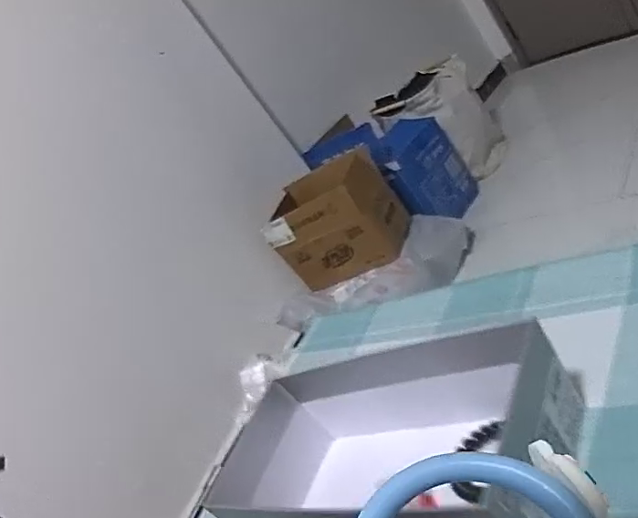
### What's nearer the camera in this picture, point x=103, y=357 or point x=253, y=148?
point x=103, y=357

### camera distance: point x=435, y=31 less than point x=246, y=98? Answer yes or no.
no

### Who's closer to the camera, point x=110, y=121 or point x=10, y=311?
point x=10, y=311

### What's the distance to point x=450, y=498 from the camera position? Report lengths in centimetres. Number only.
25.4

